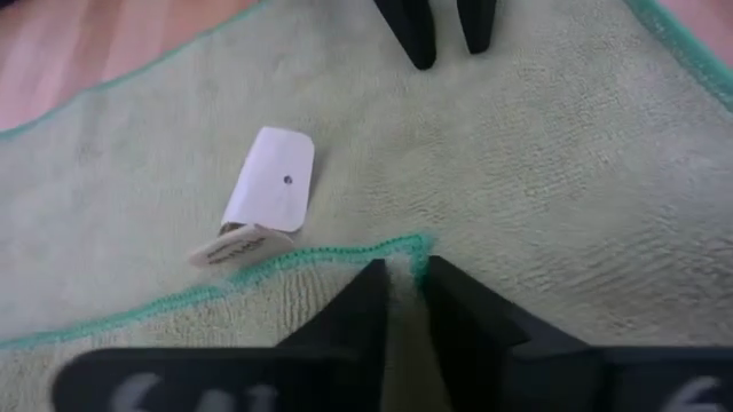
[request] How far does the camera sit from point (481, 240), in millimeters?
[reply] 103 millimeters
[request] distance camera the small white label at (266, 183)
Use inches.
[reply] 4.8 inches
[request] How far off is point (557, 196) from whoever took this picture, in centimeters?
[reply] 10.3 centimeters
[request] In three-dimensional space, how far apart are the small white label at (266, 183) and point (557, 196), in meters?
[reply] 0.089 meters
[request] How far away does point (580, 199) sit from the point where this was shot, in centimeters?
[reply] 10.1 centimeters
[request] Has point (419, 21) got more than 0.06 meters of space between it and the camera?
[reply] Yep
